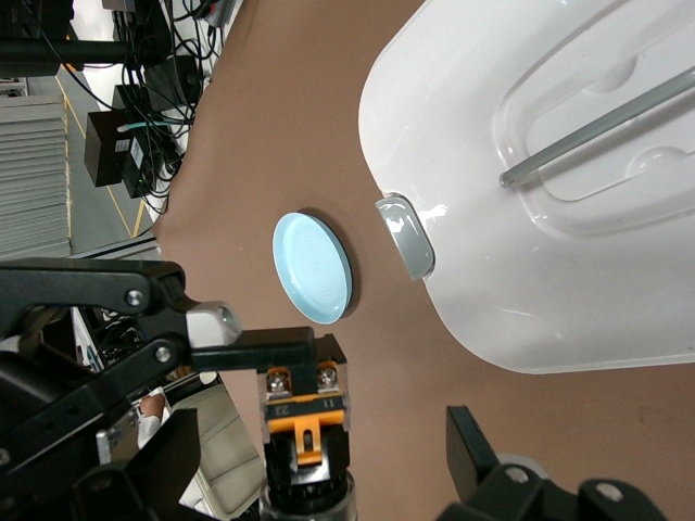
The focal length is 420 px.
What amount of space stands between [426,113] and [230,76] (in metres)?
0.54

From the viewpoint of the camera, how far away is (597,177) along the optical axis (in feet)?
0.68

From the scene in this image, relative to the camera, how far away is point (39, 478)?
208 millimetres

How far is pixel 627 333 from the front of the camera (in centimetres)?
22.2

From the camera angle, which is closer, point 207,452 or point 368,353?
point 368,353

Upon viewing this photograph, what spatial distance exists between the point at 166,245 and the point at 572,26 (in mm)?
1178

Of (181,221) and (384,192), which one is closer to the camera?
(384,192)

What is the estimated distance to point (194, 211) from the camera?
973 mm

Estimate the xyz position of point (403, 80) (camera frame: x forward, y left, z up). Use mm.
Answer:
(267, -34, 116)

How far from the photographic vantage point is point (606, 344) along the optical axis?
231 millimetres

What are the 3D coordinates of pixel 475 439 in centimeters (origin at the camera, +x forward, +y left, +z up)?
(12.3, -3.7, -5.2)

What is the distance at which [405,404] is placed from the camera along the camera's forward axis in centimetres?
62.5

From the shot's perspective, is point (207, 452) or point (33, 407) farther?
point (207, 452)

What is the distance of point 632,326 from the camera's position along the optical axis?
218mm

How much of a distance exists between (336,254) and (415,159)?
13.79 inches

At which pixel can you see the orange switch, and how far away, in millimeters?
[306,424], 208 millimeters

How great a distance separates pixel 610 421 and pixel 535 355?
215mm

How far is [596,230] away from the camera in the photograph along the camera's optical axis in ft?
0.71
